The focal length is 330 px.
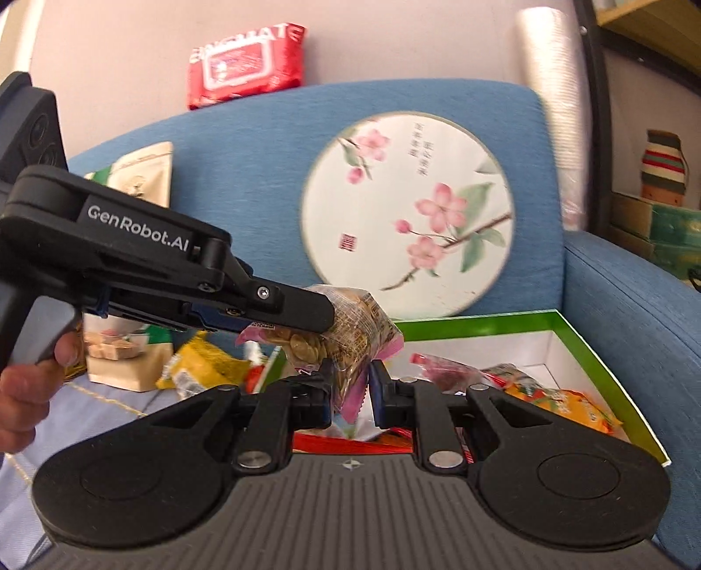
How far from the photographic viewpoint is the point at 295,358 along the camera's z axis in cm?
13.1

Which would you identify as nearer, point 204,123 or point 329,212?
point 329,212

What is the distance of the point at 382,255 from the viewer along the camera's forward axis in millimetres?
311

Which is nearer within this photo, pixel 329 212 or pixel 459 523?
pixel 459 523

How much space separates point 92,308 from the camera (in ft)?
0.343

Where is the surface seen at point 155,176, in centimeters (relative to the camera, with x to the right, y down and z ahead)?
(-23.1, -12.6, 31.4)

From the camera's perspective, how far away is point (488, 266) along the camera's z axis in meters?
0.295

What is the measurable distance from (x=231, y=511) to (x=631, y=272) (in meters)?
0.336

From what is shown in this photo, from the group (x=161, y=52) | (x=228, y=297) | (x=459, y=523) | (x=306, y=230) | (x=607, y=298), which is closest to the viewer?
(x=459, y=523)

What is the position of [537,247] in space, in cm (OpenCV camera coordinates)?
(19.0, -3.9, 30.0)

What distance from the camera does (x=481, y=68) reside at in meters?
0.352

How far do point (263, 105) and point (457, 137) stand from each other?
0.756 ft

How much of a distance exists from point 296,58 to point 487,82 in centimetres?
24.0

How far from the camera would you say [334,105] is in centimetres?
32.9

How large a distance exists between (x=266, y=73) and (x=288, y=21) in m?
0.118

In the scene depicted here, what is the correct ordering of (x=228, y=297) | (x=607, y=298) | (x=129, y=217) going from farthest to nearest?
(x=607, y=298) > (x=228, y=297) > (x=129, y=217)

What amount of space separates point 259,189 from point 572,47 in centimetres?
44.1

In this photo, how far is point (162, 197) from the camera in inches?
12.49

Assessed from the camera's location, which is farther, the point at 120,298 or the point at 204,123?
the point at 204,123

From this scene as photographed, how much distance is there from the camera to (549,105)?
0.307 meters

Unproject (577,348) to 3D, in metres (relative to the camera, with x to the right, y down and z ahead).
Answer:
(0.204, 0.058, 0.244)

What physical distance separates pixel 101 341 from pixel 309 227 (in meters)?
0.293

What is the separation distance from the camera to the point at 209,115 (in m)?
0.352
